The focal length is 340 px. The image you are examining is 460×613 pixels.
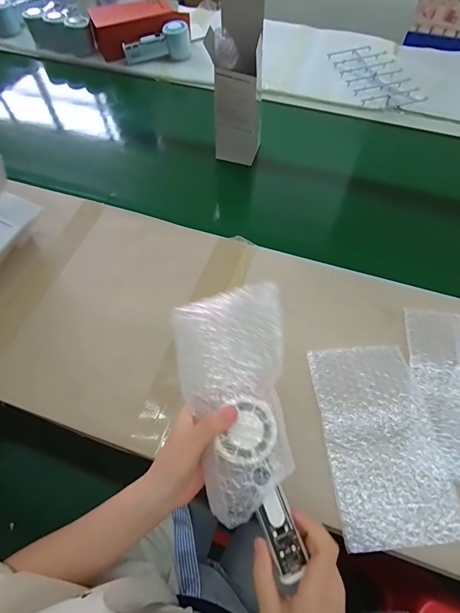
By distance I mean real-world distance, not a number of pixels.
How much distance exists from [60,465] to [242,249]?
1.021 meters

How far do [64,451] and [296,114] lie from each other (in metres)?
1.192

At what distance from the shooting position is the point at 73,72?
0.913 metres

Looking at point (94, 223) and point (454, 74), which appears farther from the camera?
point (454, 74)

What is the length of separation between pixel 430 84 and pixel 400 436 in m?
0.785

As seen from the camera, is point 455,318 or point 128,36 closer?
point 455,318

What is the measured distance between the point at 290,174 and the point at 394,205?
277 mm

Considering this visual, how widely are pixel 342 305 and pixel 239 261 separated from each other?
167 millimetres

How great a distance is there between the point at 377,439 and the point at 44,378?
1.380 feet

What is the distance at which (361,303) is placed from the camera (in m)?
0.493

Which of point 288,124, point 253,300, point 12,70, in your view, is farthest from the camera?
point 12,70

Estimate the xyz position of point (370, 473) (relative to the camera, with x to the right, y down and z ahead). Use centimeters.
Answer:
(15.3, 18.2, 37.2)

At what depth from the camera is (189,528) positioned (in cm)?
51.0

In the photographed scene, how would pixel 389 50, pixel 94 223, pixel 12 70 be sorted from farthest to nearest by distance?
1. pixel 12 70
2. pixel 389 50
3. pixel 94 223

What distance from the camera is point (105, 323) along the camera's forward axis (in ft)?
1.613

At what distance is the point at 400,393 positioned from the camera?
1.323 feet

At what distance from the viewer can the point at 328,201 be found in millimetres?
844

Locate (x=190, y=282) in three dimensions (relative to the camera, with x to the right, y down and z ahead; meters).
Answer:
(-0.059, -0.036, 0.515)

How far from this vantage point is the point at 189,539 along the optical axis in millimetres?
495

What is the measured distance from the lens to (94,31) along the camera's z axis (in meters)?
0.804

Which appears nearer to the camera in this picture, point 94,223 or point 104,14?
point 94,223

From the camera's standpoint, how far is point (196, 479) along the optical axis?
32.0 cm

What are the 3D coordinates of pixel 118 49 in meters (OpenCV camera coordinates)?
(-0.266, -0.611, 0.814)
